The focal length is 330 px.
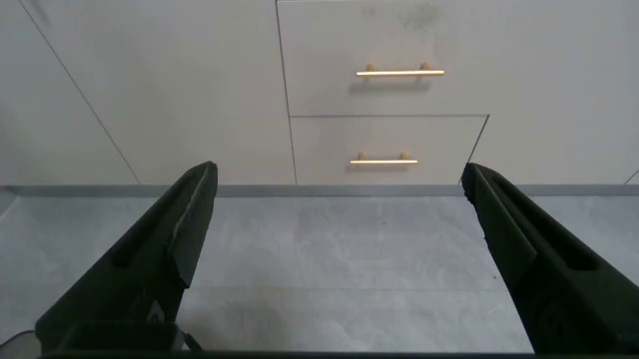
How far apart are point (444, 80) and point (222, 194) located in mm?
615

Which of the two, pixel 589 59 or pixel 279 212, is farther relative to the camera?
pixel 279 212

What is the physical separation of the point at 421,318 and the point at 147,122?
71.9 cm

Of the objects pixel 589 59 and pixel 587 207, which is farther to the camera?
pixel 587 207

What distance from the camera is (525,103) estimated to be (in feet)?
2.163

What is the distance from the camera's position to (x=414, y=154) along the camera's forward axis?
767 millimetres

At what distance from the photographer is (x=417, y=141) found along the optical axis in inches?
29.01

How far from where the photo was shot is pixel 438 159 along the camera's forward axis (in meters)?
0.783

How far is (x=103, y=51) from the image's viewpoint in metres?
0.568

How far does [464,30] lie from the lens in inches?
21.31

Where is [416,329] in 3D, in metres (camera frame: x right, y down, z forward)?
(0.205, 0.319, 0.676)

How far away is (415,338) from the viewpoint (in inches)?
26.14

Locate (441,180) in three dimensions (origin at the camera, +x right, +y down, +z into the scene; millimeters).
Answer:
(320, 10, 846)

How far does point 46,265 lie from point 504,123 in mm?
1105

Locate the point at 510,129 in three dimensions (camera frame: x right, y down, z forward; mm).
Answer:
(421, -105, 711)

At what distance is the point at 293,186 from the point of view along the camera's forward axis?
2.866 ft

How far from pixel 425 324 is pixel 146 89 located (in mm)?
741

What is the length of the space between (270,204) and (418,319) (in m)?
0.453

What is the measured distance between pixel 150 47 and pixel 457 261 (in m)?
0.786

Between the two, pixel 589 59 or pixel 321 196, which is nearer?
pixel 589 59

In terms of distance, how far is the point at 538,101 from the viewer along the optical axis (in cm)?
65.5
